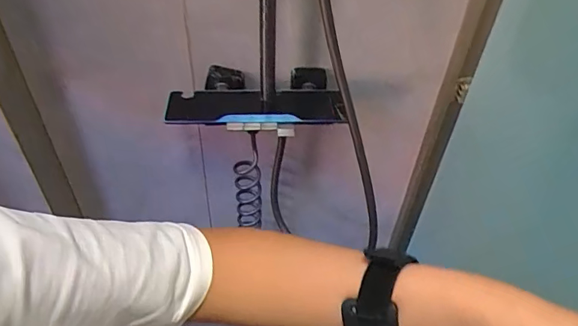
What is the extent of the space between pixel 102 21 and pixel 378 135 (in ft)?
1.693

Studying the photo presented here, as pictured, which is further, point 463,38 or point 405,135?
point 405,135

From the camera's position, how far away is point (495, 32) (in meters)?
0.661

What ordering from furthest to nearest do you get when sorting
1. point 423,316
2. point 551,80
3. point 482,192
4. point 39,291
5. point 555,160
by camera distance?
point 482,192
point 555,160
point 551,80
point 423,316
point 39,291

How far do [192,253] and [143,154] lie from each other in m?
0.619

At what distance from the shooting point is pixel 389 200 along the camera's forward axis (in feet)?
3.180

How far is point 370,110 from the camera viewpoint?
2.775 ft

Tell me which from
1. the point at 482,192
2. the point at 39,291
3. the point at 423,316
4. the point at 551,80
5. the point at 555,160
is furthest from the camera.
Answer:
the point at 482,192

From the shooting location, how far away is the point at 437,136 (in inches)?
33.47

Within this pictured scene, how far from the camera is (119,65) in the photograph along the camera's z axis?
0.780m

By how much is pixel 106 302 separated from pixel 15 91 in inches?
26.67

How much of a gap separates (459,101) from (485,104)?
41 millimetres

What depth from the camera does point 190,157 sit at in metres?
0.906

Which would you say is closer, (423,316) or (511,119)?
(423,316)

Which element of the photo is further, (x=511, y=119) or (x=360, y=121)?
(x=360, y=121)

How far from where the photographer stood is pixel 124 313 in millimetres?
280

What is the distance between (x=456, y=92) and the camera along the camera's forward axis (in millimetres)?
789

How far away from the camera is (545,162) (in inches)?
30.81

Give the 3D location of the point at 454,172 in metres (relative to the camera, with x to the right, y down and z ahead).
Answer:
(0.313, 0.018, 0.871)

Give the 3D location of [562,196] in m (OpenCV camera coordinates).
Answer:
(0.473, 0.059, 0.796)

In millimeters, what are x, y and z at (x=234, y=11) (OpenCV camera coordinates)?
(-84, -230, 702)

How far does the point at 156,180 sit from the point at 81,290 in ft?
2.298

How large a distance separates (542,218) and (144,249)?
0.771 metres
